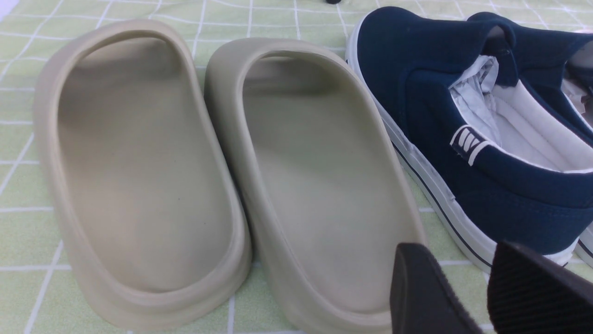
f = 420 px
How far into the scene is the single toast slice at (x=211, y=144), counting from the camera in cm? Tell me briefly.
I can't see the single toast slice here.
Give a pixel on a slip-on, and its distance along the optical axis in cm.
(x=416, y=69), 33.0 centimeters
What's the range from the camera to the spot at (x=536, y=176) in cm? Answer in a sentence.
The distance from the camera to the spot at (x=536, y=176) is 24.6 centimeters.
